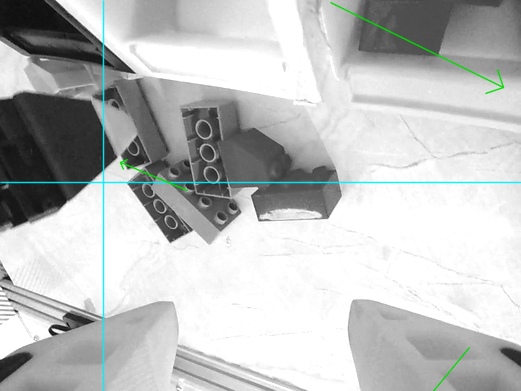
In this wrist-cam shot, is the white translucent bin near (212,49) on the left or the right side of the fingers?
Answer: left
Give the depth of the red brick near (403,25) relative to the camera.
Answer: around 12.8cm
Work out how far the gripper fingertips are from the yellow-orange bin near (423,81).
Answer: around 10.8cm
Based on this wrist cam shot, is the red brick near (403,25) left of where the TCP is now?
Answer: no
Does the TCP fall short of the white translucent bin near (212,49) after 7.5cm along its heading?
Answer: yes
